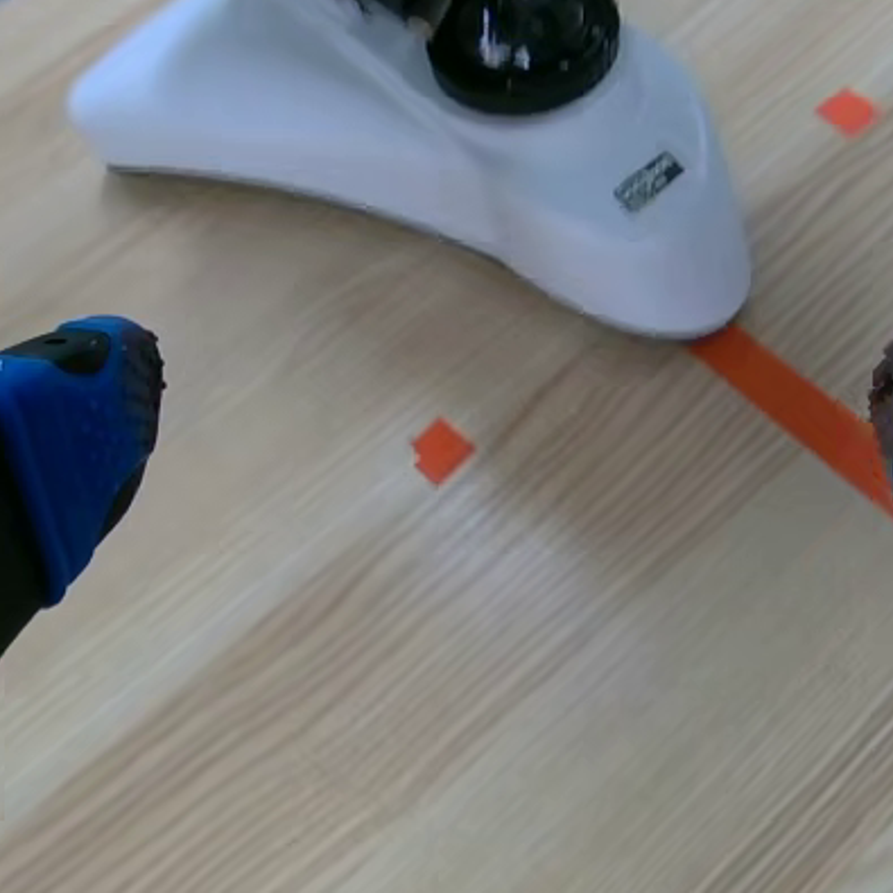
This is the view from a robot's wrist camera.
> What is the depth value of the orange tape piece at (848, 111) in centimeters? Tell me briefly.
Estimated at 35.7 centimetres.
